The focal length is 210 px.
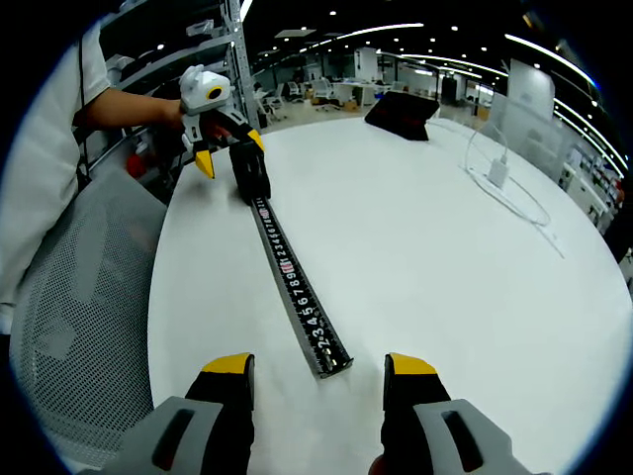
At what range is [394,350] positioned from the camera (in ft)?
0.47

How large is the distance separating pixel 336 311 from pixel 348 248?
2.78 inches

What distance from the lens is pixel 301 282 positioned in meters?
0.18

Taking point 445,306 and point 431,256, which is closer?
point 445,306

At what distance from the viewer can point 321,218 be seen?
0.25 meters

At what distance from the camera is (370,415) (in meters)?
0.11

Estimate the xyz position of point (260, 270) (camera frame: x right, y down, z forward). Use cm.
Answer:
(-5.9, 1.9, 20.3)

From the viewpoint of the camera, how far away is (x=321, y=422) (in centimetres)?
11.0

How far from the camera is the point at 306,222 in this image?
24.6 cm

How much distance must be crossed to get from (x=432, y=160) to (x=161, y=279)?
0.50 meters

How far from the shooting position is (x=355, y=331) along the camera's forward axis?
0.16 meters

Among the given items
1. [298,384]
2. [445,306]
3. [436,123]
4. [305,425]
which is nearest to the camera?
[305,425]

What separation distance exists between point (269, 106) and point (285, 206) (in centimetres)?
488.7

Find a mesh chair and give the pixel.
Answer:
[80,328]

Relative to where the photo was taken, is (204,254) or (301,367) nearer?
(301,367)

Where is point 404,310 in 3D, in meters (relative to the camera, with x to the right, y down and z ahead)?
(0.072, 0.050, 0.164)

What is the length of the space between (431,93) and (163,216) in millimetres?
6095

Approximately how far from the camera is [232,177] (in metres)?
0.35
